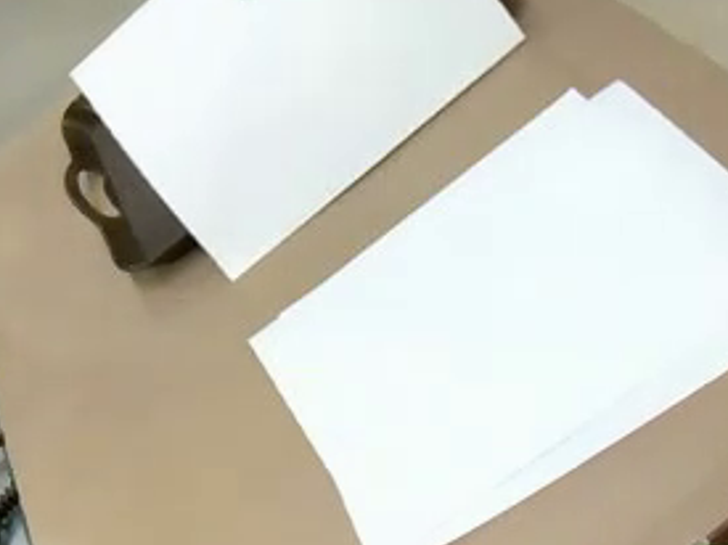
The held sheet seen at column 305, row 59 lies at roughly 0.704 m from the camera.
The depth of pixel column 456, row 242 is 0.643 m.
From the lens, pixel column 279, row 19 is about 0.697 m away.
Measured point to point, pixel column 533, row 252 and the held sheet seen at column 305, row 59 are 0.232 m apart.
